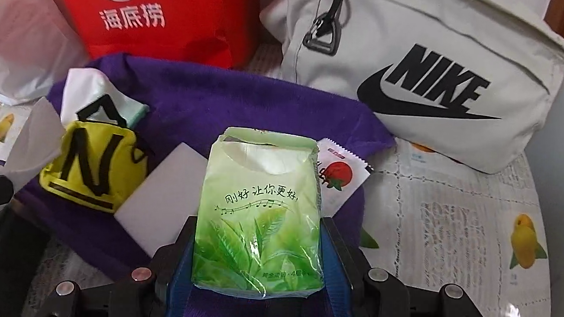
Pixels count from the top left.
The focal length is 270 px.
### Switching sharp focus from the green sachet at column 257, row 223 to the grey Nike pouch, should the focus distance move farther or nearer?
farther

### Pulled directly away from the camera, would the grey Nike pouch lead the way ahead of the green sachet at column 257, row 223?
yes

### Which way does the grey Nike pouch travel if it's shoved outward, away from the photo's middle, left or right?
right

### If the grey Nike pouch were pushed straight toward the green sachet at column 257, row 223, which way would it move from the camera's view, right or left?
left

